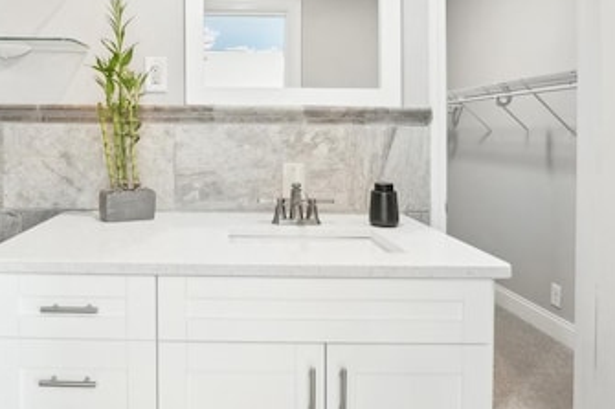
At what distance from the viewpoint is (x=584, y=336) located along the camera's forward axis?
2.22m

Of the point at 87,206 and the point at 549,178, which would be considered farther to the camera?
the point at 549,178

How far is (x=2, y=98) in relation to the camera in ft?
5.61

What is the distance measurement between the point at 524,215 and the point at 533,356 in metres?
0.86

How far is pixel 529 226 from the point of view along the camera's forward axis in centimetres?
346

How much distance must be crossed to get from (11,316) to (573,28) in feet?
9.75

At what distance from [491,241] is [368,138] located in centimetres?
227

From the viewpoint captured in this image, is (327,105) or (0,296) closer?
(0,296)

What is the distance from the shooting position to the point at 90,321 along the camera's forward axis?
1.25 meters

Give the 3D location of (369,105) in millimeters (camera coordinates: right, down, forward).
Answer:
(207, -346, 1895)

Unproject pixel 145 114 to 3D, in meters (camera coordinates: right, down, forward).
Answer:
(-0.56, -0.31, 1.78)

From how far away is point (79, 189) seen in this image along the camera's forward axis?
1795 millimetres

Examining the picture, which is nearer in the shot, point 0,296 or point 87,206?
point 0,296

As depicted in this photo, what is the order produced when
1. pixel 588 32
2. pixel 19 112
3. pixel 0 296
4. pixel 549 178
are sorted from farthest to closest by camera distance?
pixel 549 178, pixel 588 32, pixel 19 112, pixel 0 296

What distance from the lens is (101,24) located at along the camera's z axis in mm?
1732

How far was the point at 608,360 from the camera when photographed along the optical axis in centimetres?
210

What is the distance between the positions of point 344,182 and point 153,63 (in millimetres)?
776

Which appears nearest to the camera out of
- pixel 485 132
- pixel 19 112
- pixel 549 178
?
pixel 19 112

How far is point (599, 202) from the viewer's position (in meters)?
2.07

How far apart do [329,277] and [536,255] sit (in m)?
2.48

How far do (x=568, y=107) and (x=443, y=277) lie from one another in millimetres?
2120

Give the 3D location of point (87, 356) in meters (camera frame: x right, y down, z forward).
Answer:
(-0.52, 0.35, 1.26)

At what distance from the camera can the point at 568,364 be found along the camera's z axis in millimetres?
2955
